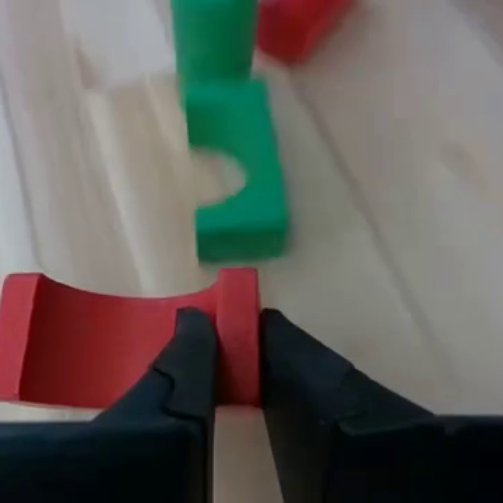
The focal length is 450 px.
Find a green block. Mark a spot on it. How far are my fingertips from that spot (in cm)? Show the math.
Where the fingertips would meet: at (233, 335), depth ~ 11.0 cm
Green block: at (213, 23), depth ~ 14.2 cm
Forward = object depth - fingertip depth = 14.2 - 11.0 = 3.2 cm
Right of the fingertips ~ -0.3 cm
Down from the fingertips ~ -9.3 cm
Total distance = sqrt(forward**2 + right**2 + down**2) = sqrt(3.2**2 + (-0.3)**2 + (-9.3)**2) = 9.8 cm
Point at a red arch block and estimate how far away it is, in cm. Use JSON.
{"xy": [80, 341], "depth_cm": 11.6}
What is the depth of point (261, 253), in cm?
15.9
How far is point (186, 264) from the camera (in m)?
0.165
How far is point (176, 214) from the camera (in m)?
0.174
